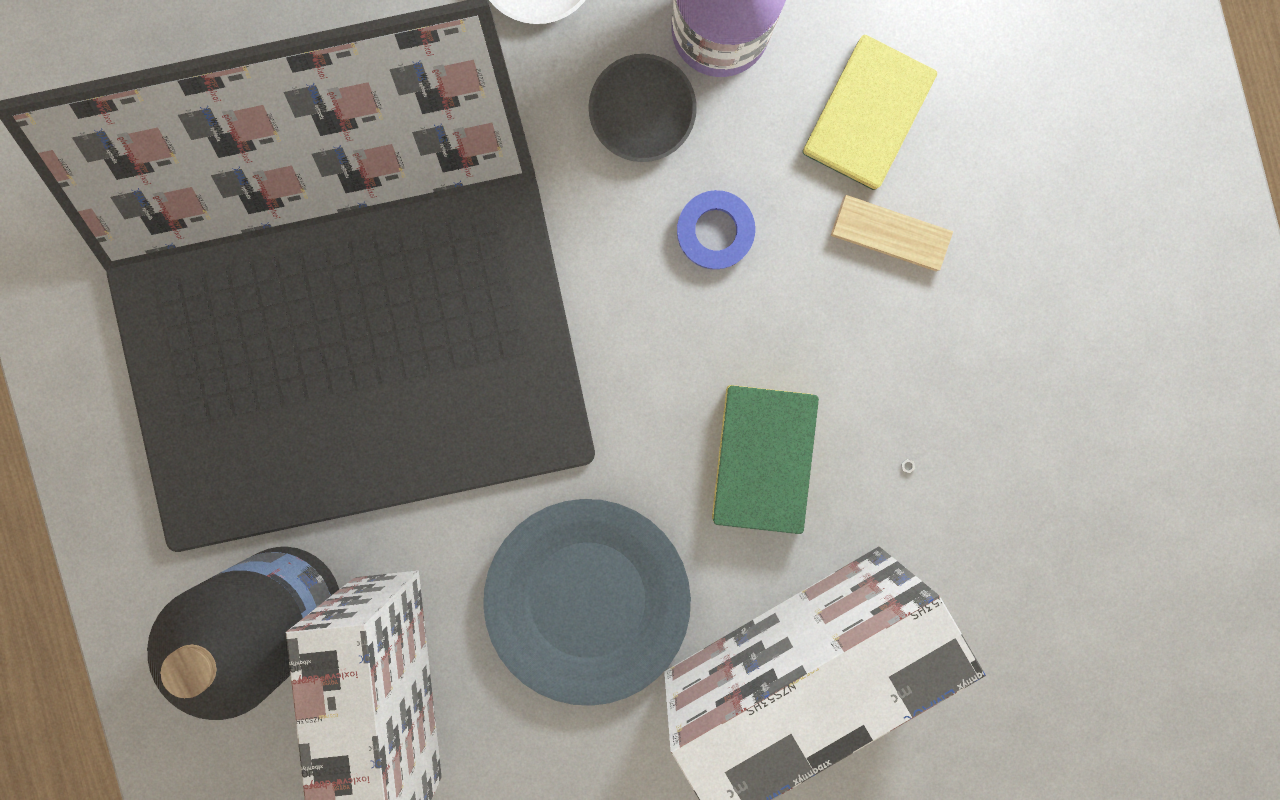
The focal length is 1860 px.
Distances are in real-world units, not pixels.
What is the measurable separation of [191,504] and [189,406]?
75 millimetres

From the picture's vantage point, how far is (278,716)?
1.434 meters

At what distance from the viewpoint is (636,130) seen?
1.418 meters

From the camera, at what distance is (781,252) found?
1.425m

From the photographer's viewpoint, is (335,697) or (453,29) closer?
(335,697)

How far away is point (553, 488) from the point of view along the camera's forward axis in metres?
1.430

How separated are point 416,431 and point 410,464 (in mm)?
26

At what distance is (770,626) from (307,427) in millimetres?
382

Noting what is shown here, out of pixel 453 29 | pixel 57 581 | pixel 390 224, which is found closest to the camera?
pixel 453 29

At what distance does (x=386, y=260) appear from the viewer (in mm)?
1412

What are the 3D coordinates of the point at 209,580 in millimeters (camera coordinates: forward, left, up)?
(1231, 285, -120)

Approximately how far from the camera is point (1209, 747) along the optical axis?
143.5 cm

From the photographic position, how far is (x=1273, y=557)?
56.34 inches

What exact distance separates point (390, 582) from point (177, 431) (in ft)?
0.681

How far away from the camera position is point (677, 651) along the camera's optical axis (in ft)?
4.644

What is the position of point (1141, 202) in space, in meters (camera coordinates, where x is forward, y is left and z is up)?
(1.424, -0.384, 0.151)

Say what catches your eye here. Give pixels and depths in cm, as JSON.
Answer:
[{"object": "sponge", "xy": [765, 459], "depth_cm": 139.8}, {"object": "block", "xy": [891, 233], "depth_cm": 140.5}]

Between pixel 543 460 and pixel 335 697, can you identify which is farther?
pixel 543 460
